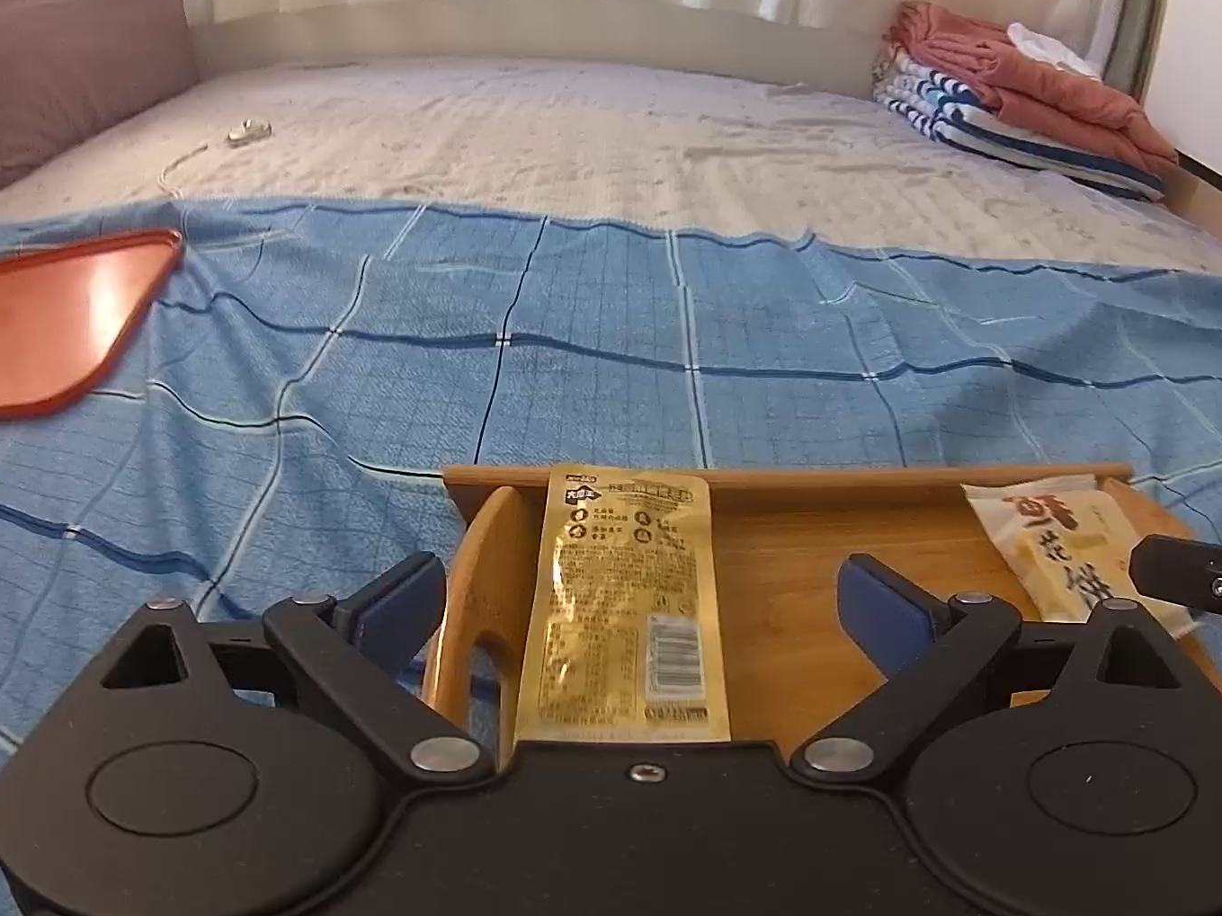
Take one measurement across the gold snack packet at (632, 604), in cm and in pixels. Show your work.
Real size ~ 6.5 cm
Edges: (534, 602), (719, 606)
Size in pixels = sqrt((719 - 534)**2 + (606 - 602)**2) = 185 px
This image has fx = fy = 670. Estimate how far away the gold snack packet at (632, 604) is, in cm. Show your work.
Depth = focal length * real size / size in pixels = 670 * 6.5 / 185 = 23.5 cm
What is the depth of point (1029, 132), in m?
0.981
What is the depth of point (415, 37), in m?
1.186
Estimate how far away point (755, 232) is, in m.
0.588
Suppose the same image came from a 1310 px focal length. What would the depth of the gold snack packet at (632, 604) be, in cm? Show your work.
Depth = focal length * real size / size in pixels = 1310 * 6.5 / 185 = 46.0 cm
